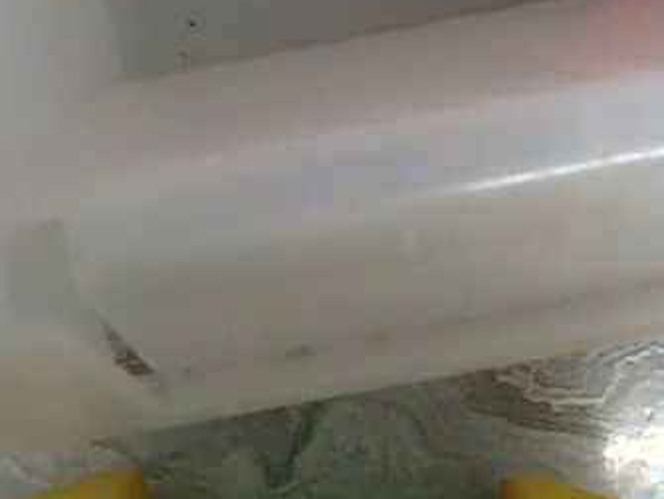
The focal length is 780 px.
(1) Looking at this photo, what's the depth of the surface at (565, 357) (cm)?
Solution: approx. 9.2 centimeters
(2) What's the distance to the surface at (143, 52) from the camera position (cm)?
Solution: approx. 8.2 centimeters
(3) The surface at (589, 410) — depth (cm)?
Solution: approx. 9.4 centimeters
(4) Need depth of the surface at (121, 454) from the camera. (Unit: cm)
Solution: approx. 9.4 centimeters
(5) What's the depth of the surface at (508, 430) in this frame (cm)?
Solution: approx. 9.4 centimeters
(6) What's the range from the camera to the surface at (482, 434) (cm)?
Solution: approx. 9.4 centimeters
(7) Guess how far the surface at (4, 68) is from the lens. (Unit: cm)
Solution: approx. 8.2 centimeters
(8) What's the as-the-crow-flies distance from the surface at (4, 68) to the surface at (589, 410) (cm)?
Solution: approx. 7.7 centimeters
